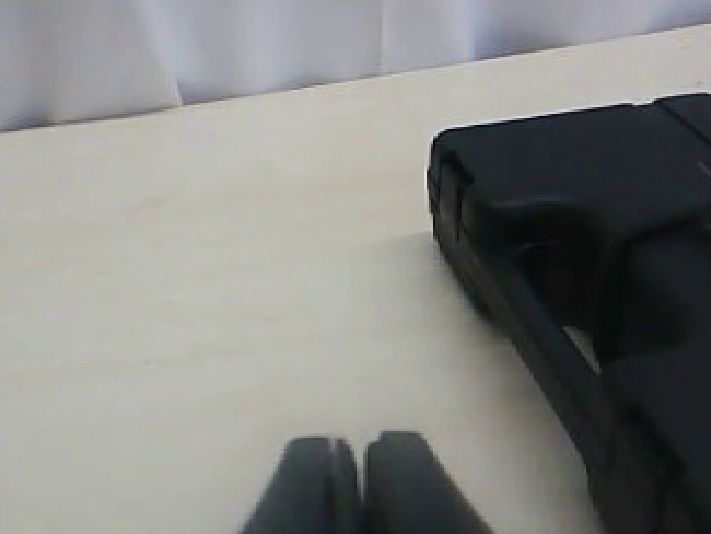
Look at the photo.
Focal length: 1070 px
Input: Which of the two, pixel x=274, y=399 or pixel x=333, y=465, is further from the camera?
A) pixel x=333, y=465
B) pixel x=274, y=399
Output: B
Input: Which of the two, pixel x=14, y=193 or pixel x=709, y=427, is further from the camera?
A) pixel x=709, y=427
B) pixel x=14, y=193
Output: B
Input: Which of the two, pixel x=504, y=425 or pixel x=580, y=388, is further from the camera?
A) pixel x=580, y=388
B) pixel x=504, y=425
Output: B
Input: Q: distance between pixel x=580, y=388 and pixel x=709, y=427?
A) 50 millimetres
B) 95 millimetres
Output: A
Input: What's the camera depth reading for pixel x=495, y=200?
A) 655 millimetres
B) 436 millimetres
Output: B
Input: what's the real distance pixel x=504, y=425 to pixel x=14, y=193
A) 493 millimetres
B) 318 millimetres
Output: B
